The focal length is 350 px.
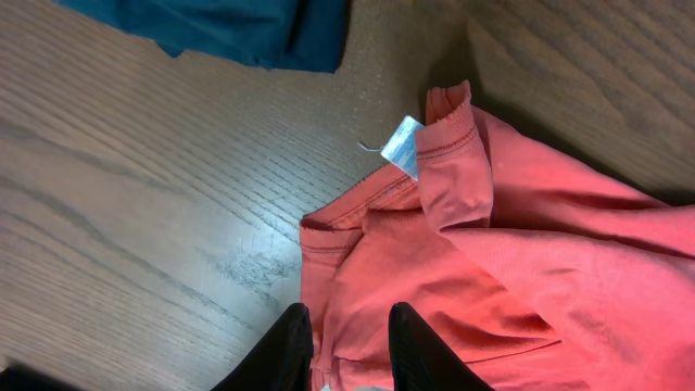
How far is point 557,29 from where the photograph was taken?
0.727 feet

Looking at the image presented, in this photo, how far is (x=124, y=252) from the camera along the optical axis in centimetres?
26.4

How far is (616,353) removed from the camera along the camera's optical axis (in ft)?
0.830

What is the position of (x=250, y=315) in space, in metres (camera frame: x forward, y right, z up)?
(0.273, -0.078, -0.093)

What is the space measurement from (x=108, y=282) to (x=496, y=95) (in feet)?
1.039

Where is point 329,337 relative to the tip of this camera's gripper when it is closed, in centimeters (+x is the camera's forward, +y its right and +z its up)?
(15.7, -1.4, -6.7)

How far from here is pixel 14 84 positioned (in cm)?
23.9

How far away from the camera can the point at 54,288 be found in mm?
273

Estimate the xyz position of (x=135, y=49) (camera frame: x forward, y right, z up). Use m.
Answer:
(0.232, -0.143, 0.097)

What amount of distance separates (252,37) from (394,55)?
96mm

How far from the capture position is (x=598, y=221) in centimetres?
23.0

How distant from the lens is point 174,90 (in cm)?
23.7

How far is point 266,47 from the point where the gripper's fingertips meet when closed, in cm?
14.0

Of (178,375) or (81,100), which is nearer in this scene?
(81,100)

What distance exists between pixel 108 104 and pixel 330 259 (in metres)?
0.187

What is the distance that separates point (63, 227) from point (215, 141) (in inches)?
5.41

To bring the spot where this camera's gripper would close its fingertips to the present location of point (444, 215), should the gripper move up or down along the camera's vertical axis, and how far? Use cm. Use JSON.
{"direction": "up", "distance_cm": 2.2}

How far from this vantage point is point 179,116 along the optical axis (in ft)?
0.789

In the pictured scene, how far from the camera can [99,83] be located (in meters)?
0.237

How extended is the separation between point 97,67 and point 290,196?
0.155 metres

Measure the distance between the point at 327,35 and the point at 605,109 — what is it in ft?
0.617

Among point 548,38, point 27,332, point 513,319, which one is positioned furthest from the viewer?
point 27,332

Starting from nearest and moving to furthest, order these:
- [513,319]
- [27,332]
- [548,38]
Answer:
[548,38] → [513,319] → [27,332]

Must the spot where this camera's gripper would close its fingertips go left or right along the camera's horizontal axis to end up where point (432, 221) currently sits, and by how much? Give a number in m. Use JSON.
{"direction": "right", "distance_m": 0.050}

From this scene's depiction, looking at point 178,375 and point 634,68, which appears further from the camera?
point 178,375

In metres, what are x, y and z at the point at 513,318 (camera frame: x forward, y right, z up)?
(0.252, 0.117, -0.088)

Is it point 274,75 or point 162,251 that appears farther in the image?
point 162,251
